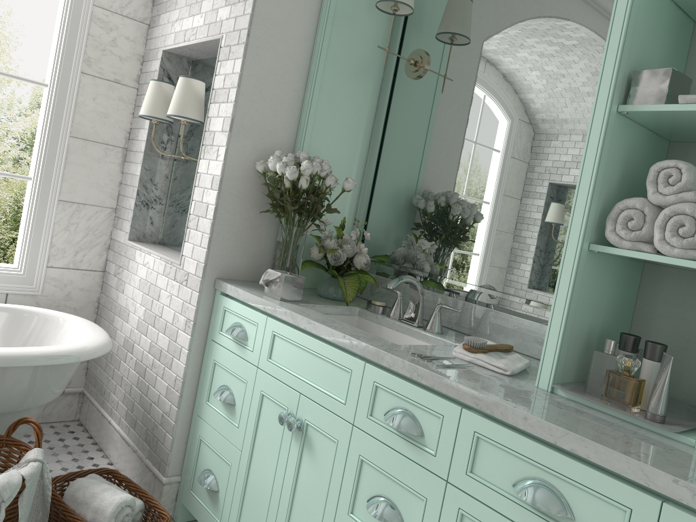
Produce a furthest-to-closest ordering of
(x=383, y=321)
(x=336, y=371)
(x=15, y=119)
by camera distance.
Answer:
(x=15, y=119) → (x=383, y=321) → (x=336, y=371)

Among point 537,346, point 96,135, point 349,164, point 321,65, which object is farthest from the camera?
point 96,135

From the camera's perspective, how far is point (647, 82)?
1.72 meters

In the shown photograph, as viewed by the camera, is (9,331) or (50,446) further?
(50,446)

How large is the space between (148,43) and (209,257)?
159 centimetres

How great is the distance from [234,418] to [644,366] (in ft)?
5.22

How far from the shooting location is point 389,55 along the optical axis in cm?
312

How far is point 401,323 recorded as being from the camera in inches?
99.4

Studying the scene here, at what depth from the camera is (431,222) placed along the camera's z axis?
110 inches

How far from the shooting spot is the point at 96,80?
344 centimetres

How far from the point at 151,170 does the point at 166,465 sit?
161 cm

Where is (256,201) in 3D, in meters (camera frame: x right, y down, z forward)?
(-0.43, -0.16, 2.84)

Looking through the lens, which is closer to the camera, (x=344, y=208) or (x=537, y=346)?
(x=537, y=346)

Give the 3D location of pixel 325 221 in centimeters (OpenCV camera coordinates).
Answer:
(-11, -7, 287)

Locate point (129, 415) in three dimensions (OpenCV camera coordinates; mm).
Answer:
(-1128, 929, 3110)

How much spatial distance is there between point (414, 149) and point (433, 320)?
2.96 ft

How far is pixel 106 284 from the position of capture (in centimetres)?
359

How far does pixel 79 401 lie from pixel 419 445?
8.77 ft

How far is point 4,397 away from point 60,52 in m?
1.88

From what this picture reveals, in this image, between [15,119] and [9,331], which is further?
[15,119]

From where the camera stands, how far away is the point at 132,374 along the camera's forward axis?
3141 millimetres

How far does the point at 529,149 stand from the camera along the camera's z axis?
244cm

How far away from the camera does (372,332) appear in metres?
2.65
